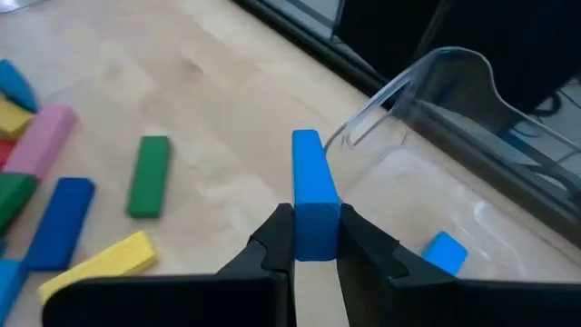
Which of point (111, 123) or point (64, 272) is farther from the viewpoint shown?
point (111, 123)

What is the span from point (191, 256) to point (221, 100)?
0.536ft

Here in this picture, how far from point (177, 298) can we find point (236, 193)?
0.228 meters

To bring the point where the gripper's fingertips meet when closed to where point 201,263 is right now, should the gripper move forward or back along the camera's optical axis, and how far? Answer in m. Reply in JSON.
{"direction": "forward", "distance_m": 0.118}

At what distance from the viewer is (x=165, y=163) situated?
258 millimetres

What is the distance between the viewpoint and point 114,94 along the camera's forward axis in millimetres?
306

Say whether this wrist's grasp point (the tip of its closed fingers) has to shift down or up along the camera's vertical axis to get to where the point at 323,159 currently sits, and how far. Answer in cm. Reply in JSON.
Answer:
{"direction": "up", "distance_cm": 2.1}

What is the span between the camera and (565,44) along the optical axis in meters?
1.020

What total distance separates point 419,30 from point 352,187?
1.213 m

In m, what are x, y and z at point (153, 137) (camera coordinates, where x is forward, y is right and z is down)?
(0.267, -0.126, -0.024)

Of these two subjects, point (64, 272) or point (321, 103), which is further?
point (321, 103)

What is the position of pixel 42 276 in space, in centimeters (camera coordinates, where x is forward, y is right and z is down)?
(21.4, -18.4, 8.2)

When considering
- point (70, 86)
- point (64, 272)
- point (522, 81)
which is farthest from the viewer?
point (522, 81)

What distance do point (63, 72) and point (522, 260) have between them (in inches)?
19.07

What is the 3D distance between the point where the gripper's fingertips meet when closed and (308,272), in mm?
138

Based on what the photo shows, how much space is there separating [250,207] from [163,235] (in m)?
0.072

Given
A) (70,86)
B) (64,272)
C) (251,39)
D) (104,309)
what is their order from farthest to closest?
(251,39), (70,86), (64,272), (104,309)

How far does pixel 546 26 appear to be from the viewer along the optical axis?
3.299ft

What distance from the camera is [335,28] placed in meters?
1.606

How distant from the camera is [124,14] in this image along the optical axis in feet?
1.225

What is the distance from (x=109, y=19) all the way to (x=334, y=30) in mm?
1447

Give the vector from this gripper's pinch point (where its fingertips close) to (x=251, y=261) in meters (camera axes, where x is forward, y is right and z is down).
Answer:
(-0.046, -0.020, 0.002)

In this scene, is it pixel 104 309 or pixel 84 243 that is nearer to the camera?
pixel 104 309

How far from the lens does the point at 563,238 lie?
26.0 centimetres

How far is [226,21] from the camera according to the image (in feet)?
1.253

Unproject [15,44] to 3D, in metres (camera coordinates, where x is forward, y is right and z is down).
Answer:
(0.332, -0.314, -0.135)

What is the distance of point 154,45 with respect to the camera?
1.142 feet
